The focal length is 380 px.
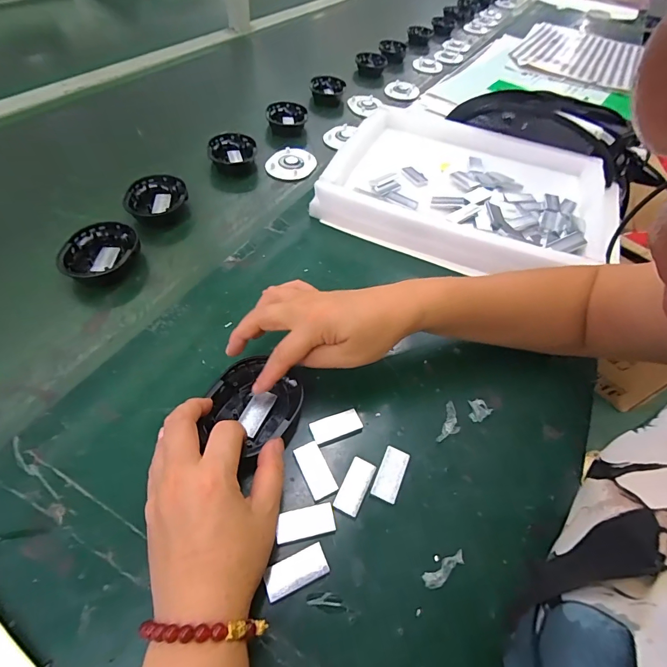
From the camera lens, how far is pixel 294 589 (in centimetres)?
25.1

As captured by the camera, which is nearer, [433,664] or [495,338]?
[433,664]

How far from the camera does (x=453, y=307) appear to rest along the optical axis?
31.4 cm

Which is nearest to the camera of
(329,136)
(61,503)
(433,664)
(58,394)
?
(433,664)

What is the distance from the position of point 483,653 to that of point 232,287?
1.210 feet

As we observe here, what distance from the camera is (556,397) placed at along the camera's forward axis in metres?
0.361

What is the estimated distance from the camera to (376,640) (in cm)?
24.1

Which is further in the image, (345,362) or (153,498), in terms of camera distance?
(345,362)

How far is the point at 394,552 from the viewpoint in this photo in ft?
0.889

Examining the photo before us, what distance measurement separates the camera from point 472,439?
0.328 meters

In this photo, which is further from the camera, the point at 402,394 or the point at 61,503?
the point at 402,394

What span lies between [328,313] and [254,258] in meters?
0.190

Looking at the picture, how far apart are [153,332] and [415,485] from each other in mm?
277

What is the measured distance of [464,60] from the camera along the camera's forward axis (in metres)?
0.963

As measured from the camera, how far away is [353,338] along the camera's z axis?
0.958 feet

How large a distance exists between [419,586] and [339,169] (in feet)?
1.561

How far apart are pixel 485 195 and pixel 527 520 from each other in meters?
0.403

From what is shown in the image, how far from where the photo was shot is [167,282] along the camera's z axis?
0.424 meters

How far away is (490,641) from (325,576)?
0.367ft

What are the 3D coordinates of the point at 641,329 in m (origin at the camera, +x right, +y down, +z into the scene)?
(0.245, -0.003, 0.302)

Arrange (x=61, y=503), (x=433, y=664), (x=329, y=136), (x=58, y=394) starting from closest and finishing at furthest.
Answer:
(x=433, y=664) → (x=61, y=503) → (x=58, y=394) → (x=329, y=136)

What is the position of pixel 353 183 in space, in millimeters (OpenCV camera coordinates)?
(27, -203, 515)

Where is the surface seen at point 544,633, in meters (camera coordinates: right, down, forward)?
(0.106, 0.150, 0.190)
